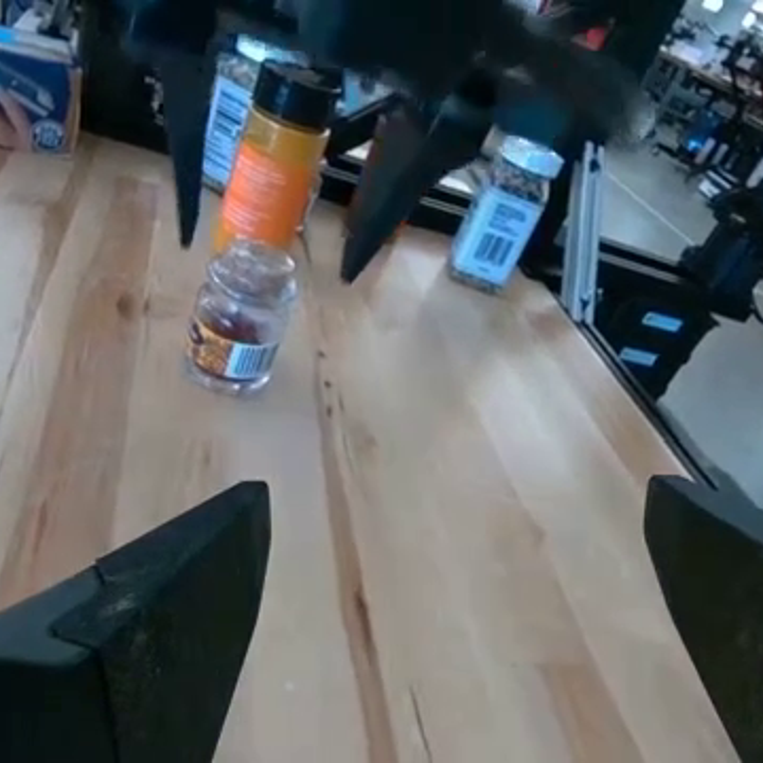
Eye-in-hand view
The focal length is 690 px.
Question: The orange jar at (282, 145) is fixed in place; which horizontal direction should the white-capped jar at (499, 223) be shifted to reach it?
1. left 2. right
Answer: 1

Question: I need the gripper to get away from the orange jar at (282, 145). In the image, should it go down or up?
1. up 2. down
Answer: 2

